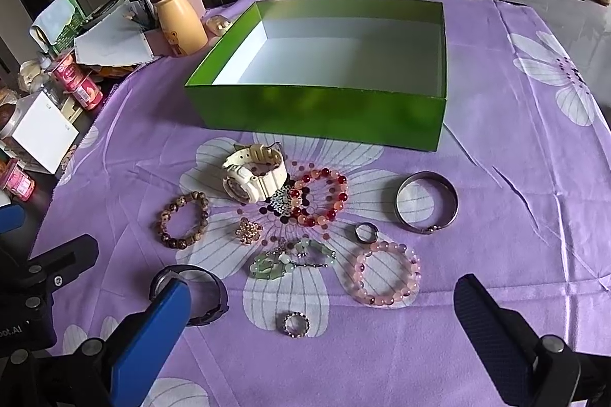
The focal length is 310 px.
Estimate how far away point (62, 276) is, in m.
0.107
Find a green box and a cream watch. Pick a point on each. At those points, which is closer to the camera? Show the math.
Green box: at (344, 68), depth ~ 39.2 cm
Cream watch: at (242, 185), depth ~ 27.7 cm
Depths: 27.7 < 39.2
Answer: cream watch
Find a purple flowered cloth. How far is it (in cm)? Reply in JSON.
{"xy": [390, 387], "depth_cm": 20.0}
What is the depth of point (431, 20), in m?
0.365
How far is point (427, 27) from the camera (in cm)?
37.7
